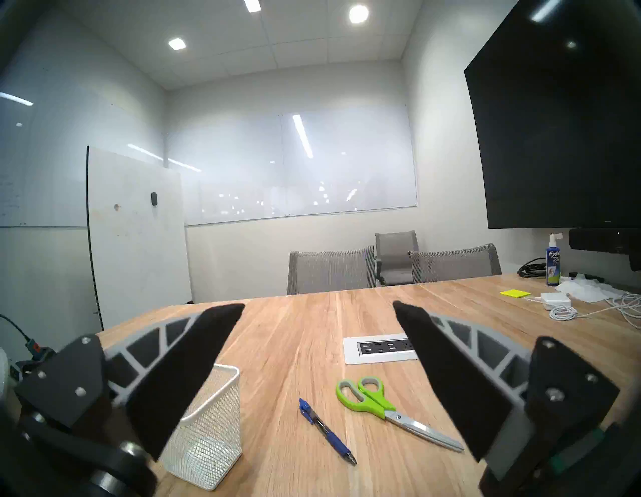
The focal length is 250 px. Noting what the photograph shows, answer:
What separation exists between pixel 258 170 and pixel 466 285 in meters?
2.497

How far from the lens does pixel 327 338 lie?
1.883 feet

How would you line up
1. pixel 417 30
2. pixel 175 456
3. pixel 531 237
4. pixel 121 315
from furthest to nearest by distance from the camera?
1. pixel 417 30
2. pixel 121 315
3. pixel 531 237
4. pixel 175 456

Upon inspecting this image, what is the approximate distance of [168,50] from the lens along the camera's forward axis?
2123 millimetres

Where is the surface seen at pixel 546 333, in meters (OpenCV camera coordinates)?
(0.492, 0.196, 0.427)

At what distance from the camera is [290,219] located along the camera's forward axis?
2.790 metres

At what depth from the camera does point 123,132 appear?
2149mm

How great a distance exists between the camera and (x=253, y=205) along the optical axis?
110.91 inches

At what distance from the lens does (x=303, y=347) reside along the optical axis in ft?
1.749

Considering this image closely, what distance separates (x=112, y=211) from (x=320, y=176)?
6.653ft

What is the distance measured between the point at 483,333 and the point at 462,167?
1.994m

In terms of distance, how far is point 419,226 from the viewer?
2668 millimetres

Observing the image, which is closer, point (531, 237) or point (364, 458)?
point (364, 458)

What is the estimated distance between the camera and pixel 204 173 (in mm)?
2854

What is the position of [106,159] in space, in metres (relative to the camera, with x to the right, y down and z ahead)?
(-1.671, -0.655, 1.655)

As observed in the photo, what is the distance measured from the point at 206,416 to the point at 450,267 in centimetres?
116.2

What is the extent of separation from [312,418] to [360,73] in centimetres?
332.3

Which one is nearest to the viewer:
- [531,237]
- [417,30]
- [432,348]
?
[432,348]

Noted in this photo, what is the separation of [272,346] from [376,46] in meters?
3.155

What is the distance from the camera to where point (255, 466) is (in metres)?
0.230

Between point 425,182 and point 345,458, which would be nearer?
point 345,458

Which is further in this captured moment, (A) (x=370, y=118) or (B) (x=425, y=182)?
(A) (x=370, y=118)

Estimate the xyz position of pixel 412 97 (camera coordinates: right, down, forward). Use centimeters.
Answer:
(102.7, -155.9, 245.5)
